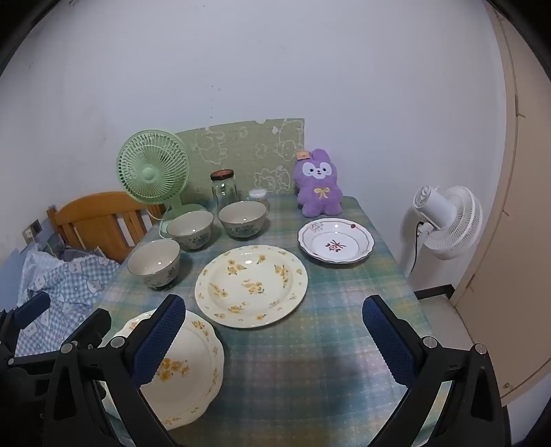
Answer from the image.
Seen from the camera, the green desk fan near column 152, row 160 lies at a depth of 0.44 meters.
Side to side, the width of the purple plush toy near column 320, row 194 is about 0.12 meters.
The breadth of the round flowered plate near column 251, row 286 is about 0.20 meters.
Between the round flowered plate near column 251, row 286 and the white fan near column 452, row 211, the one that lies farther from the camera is the white fan.
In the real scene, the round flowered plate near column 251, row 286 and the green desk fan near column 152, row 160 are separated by 0.39 meters, point to point.
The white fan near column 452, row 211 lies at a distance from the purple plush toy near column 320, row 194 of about 0.48 meters.
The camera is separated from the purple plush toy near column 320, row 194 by 0.59 meters.
